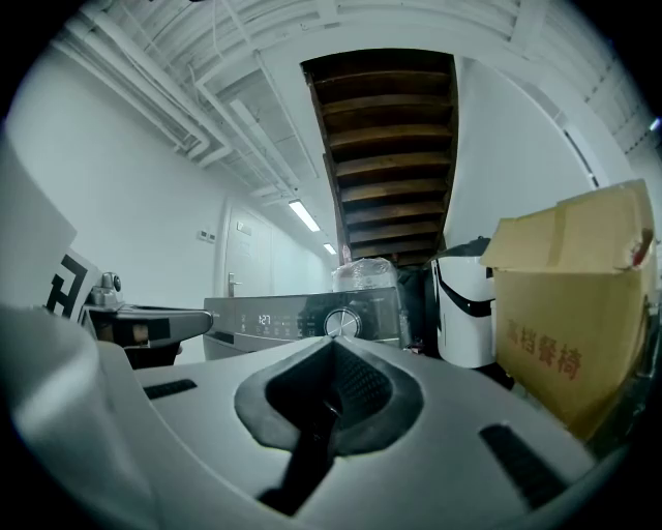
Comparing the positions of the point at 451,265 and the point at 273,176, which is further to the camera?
the point at 273,176

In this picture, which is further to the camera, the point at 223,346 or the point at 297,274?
the point at 297,274

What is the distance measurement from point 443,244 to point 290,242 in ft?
9.146

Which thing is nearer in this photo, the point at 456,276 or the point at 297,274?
the point at 456,276

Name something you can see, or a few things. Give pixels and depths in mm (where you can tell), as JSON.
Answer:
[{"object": "dial", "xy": [341, 322], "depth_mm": 263}, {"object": "white appliance", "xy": [465, 312], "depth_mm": 808}, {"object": "large cardboard box", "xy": [569, 332]}]

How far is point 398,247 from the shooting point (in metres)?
2.030

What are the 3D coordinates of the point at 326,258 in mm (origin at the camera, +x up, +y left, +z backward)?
(159, 211, -5392)

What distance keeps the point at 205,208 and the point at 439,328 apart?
8.215 feet

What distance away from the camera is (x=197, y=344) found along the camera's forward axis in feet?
3.544

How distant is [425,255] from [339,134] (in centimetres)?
188.7

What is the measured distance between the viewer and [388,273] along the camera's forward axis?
1145 millimetres

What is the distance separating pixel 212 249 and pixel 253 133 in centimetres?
125.7

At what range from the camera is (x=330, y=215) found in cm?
330.6

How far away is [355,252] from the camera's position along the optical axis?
2137mm

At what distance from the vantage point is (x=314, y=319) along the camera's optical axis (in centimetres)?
28.7

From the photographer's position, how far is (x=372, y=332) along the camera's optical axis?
0.842ft

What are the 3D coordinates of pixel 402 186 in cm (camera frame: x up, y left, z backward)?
(79.3, -73.4, -145.6)

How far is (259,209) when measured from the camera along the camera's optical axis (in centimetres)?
231.5
